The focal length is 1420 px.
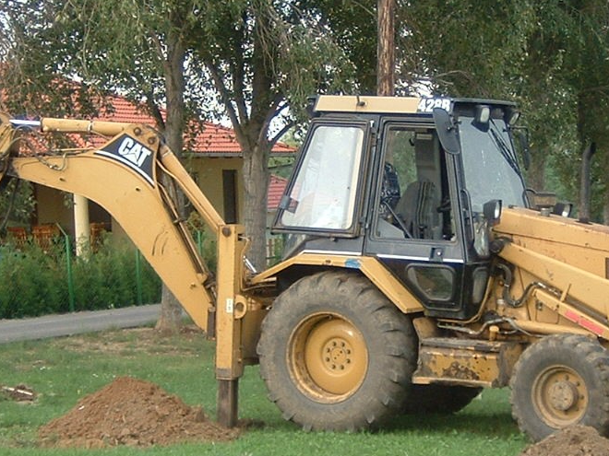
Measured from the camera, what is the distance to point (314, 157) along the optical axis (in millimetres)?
12807

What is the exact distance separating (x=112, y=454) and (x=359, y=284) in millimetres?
2735

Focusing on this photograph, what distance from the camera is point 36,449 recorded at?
12.0 m

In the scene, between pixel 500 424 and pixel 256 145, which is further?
pixel 256 145

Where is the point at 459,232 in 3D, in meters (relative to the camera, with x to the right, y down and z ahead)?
(1.32, 0.04, 12.17)

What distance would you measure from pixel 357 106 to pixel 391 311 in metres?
1.86

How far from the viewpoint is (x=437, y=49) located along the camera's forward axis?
21320 mm

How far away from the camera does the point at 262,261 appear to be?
25518mm

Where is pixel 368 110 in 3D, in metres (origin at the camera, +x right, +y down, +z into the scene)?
(0.57, -1.04, 12.65)

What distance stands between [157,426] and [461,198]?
3343 millimetres

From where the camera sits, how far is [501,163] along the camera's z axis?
13031mm

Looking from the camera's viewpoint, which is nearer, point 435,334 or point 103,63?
point 435,334

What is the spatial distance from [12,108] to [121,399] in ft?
23.4

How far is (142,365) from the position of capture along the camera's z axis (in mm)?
19974

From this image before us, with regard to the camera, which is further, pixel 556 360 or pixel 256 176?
pixel 256 176

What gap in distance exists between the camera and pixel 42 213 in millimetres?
38508

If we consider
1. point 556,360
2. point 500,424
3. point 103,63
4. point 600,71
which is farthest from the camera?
point 600,71

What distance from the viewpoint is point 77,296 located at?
31.0 metres

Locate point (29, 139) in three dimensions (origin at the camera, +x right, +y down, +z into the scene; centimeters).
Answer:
(-296, -95, 1538)

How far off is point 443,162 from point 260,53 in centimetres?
922

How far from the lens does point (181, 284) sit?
1347 cm

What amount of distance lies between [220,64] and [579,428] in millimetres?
13132

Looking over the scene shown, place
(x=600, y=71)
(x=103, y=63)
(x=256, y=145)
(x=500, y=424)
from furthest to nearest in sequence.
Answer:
1. (x=600, y=71)
2. (x=256, y=145)
3. (x=103, y=63)
4. (x=500, y=424)
